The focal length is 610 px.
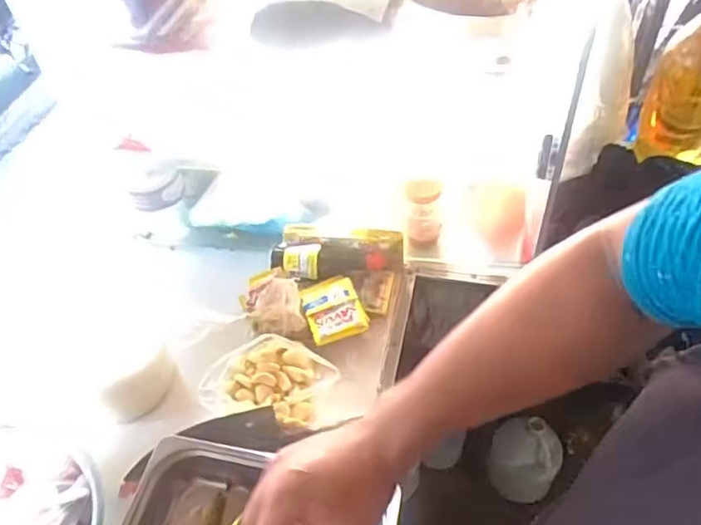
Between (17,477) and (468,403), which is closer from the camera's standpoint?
(468,403)

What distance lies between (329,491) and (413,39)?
43.7 cm

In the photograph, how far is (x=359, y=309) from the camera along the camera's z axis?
0.79m

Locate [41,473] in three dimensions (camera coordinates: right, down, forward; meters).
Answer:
(-0.330, 0.225, 0.645)

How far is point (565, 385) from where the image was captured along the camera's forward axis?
473 millimetres

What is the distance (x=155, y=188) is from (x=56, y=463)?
397 millimetres

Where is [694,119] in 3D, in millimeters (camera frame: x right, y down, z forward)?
(488, -203, 858)

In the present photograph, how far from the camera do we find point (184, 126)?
76.7 cm

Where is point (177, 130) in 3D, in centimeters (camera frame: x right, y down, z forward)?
(-22.1, -16.9, 77.3)

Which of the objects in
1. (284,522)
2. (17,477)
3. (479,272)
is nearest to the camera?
(284,522)

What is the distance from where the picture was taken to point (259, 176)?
822mm

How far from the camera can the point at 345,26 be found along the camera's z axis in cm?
61.1

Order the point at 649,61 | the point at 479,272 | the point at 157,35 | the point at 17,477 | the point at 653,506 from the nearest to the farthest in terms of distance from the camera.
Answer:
the point at 653,506, the point at 17,477, the point at 157,35, the point at 479,272, the point at 649,61

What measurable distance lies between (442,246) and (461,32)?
326 millimetres

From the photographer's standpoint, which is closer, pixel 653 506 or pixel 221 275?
pixel 653 506

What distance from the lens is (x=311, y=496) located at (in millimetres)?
443

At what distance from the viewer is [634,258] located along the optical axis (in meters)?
0.40

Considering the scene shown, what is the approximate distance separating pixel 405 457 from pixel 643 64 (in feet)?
2.95

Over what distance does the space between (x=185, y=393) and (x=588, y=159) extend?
65.8 centimetres

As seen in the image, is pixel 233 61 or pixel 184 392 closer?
pixel 233 61

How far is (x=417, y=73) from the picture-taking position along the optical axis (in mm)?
659

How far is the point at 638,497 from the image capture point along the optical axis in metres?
0.28

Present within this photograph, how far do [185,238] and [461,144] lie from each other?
0.44 metres
